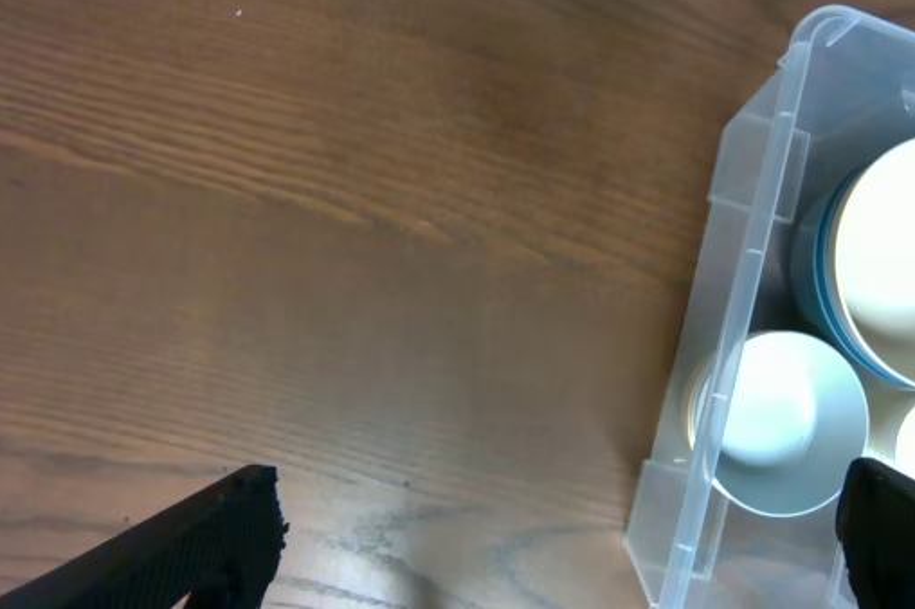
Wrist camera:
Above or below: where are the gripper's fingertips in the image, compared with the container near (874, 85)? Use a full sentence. The gripper's fingertips appear below the container near (874, 85) in the image.
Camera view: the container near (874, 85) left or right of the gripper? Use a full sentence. To center on the container near (874, 85), the arm must translate right.
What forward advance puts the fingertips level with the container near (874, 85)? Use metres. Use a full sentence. Measured along the approach axis, the fingertips are short of the container near (874, 85) by 0.337m.
